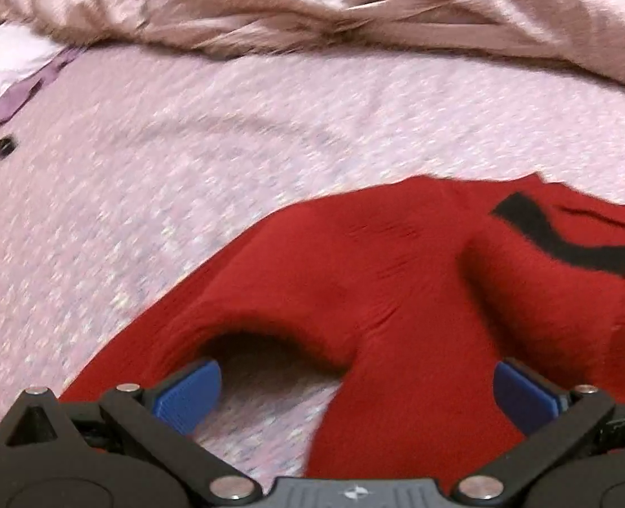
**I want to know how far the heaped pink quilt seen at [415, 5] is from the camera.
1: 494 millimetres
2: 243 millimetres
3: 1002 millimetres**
1

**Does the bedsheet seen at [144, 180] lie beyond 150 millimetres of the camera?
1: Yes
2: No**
1

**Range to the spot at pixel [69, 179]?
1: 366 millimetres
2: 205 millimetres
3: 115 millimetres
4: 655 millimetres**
1

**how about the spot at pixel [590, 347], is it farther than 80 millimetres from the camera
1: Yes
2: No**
1

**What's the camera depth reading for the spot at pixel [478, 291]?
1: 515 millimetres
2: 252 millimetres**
2

